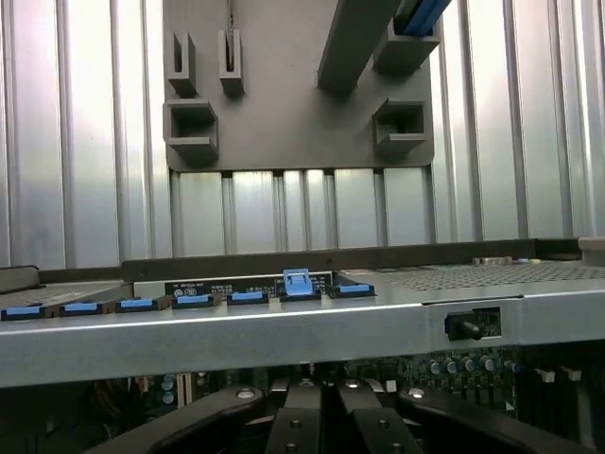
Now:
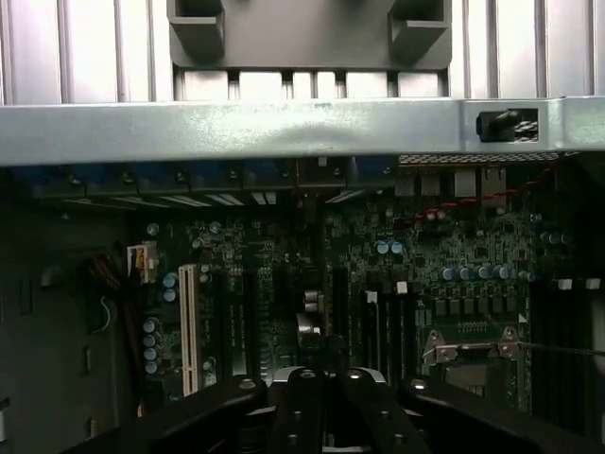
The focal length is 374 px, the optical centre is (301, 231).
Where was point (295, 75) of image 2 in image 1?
[286, 172]
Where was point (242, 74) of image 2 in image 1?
[235, 174]
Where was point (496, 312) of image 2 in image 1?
[484, 402]
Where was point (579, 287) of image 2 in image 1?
[561, 379]
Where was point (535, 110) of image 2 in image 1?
[497, 308]
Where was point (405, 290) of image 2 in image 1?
[394, 389]
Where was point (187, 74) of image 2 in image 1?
[183, 175]
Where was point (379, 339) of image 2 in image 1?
hidden
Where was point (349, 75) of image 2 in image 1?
[336, 171]
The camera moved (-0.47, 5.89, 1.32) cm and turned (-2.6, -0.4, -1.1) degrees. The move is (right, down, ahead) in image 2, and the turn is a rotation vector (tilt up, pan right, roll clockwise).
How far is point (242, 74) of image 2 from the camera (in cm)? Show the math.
Match in image 1: (235, 174)
Lens distortion: small
With the camera's turn undone = (235, 174) rotated by (2.6, 0.4, 1.1) degrees = (238, 155)
Parallax in y = 155 − 74 = 81 px
Pixels from centre = 155 − 231 = -76 px
Depth = (focal length × move down − pixels from centre × move ahead) / parallax = (374 × 5.89 − (-76) × 1.32) / 81 = (2202.86 − (-100.32)) / 81 = 2303.18 / 81 = 28.4 cm
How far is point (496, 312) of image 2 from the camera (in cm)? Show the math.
Match in image 1: (484, 402)
Lens distortion: small
With the camera's turn undone = (484, 402) rotated by (2.6, 0.4, 1.1) degrees = (481, 386)
Parallax in y = 386 − 312 = 74 px
Pixels from centre = 386 − 231 = 155 px
Depth = (focal length × move down − pixels from centre × move ahead) / parallax = (374 × 5.89 − 155 × 1.32) / 74 = (2202.86 − 204.6) / 74 = 1998.26 / 74 = 27.0 cm
